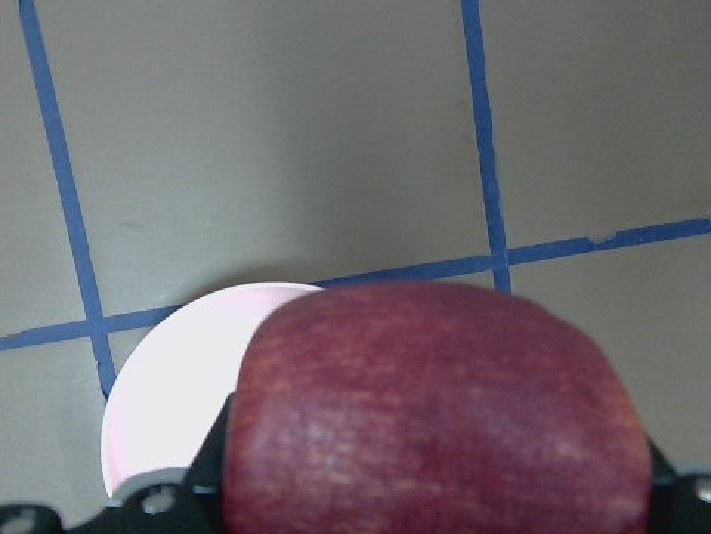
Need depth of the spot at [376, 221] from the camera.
40.3 cm
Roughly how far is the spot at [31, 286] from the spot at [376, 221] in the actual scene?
20.4 cm
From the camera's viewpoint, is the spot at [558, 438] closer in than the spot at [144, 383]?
Yes
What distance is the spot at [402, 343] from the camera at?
11.3 cm
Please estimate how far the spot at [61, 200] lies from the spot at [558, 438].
36.1 cm
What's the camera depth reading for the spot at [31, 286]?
40.7 cm
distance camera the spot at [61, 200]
39.9 cm
